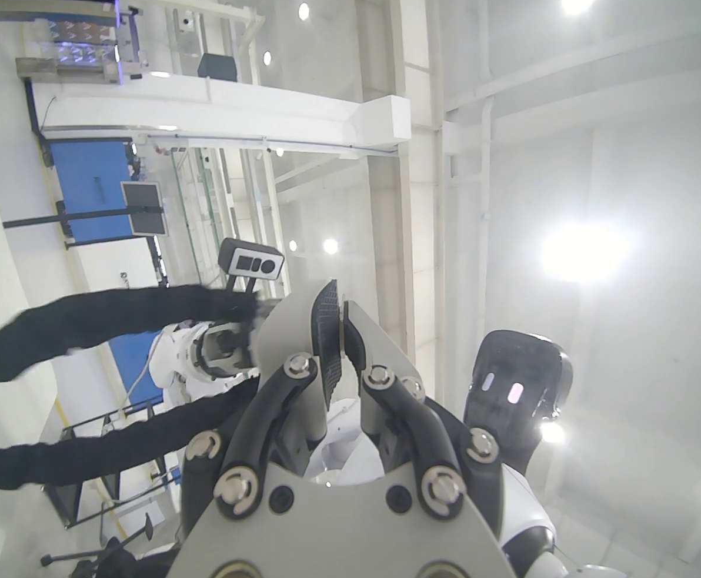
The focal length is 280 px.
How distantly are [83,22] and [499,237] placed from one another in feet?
18.382

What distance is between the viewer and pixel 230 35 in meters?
4.349

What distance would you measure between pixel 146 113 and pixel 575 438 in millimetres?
7368

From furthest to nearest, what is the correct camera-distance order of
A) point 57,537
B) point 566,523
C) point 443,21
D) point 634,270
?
point 443,21 → point 566,523 → point 634,270 → point 57,537

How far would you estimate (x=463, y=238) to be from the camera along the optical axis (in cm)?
472.0

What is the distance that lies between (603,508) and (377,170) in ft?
20.648

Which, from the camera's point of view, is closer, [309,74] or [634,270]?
[634,270]

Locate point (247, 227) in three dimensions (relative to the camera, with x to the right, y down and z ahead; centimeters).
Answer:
(-205.7, -123.9, 560.1)

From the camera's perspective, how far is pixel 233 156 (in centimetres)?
519.6

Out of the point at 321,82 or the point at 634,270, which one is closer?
the point at 634,270

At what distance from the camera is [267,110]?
399.7 centimetres

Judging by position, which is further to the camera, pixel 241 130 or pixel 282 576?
pixel 241 130

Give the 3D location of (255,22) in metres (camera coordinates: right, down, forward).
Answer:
(-1.453, -4.100, 4.169)

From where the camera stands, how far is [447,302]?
5163 millimetres

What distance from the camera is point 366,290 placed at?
17.526 feet

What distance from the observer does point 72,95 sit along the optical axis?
294.0cm

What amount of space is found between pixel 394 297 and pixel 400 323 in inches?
21.31

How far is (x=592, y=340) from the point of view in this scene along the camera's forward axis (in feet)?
12.265

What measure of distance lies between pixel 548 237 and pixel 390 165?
104.90 inches

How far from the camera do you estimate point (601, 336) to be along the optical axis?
11.957 feet

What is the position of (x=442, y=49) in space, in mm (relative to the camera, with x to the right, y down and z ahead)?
(1491, -3897, 4536)

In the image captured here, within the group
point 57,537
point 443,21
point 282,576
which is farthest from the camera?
point 443,21

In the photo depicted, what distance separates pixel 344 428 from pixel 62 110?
4669mm
